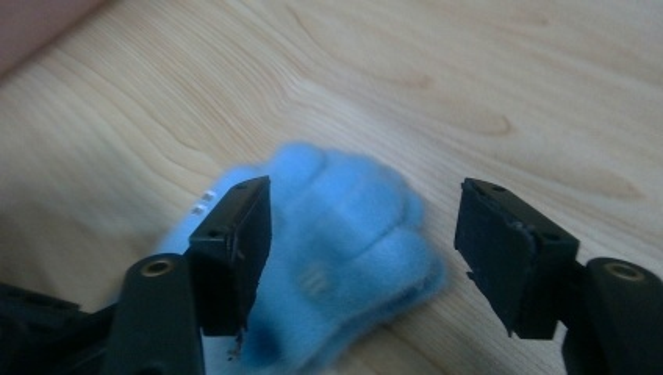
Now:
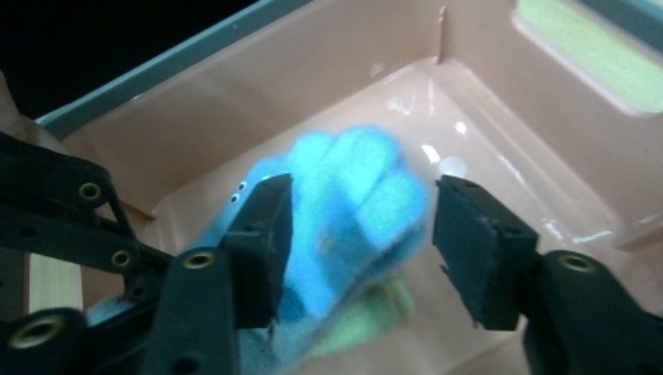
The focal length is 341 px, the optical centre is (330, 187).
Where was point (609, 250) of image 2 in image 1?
out of view
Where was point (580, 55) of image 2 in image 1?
out of view
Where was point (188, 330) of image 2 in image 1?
on the gripper
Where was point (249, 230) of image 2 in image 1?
on the gripper
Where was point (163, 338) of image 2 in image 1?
on the gripper
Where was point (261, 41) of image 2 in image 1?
out of view
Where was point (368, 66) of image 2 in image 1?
out of view
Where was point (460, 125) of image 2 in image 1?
out of view
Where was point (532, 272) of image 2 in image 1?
on the gripper
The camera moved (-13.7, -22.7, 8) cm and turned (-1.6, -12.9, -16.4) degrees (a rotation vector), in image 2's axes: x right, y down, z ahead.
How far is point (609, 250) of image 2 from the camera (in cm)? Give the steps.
Match in image 1: out of view, so can't triangulate
Depth: about 16.4 cm
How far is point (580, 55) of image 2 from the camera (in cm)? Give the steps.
Match in image 1: out of view, so can't triangulate
Depth: about 14.7 cm
